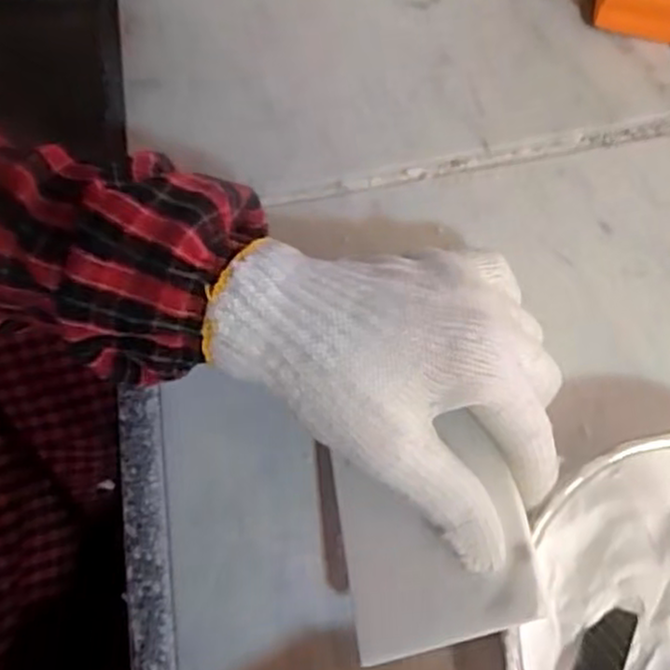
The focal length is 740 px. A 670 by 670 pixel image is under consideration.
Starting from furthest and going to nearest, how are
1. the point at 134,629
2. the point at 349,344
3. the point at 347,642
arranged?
the point at 134,629, the point at 347,642, the point at 349,344

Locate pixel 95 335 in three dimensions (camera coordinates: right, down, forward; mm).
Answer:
(-86, -1, 288)

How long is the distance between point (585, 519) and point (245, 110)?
27.0 cm

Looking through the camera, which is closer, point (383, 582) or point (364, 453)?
point (364, 453)

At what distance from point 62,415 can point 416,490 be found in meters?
0.321

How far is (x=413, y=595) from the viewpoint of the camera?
289mm

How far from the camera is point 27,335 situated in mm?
520

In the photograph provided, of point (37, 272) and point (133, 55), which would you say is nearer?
point (37, 272)

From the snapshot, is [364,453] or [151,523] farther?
[151,523]

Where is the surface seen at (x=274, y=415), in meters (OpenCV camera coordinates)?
(-0.027, 0.038, 0.369)

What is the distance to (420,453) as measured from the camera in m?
0.267

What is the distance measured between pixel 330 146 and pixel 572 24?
0.152 m

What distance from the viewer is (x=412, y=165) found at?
15.25 inches

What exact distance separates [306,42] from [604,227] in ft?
0.653

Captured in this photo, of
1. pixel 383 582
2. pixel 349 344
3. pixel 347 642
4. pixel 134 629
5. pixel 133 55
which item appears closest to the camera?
pixel 349 344

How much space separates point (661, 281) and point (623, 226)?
34mm

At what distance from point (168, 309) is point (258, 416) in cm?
11.3

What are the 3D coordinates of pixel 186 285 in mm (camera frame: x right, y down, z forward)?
(-51, -19, 271)

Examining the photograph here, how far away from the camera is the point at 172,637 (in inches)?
14.15

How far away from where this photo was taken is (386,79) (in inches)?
15.65

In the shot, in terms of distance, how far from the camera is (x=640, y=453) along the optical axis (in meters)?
0.285

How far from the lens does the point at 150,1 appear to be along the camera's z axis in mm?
442

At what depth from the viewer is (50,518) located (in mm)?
507
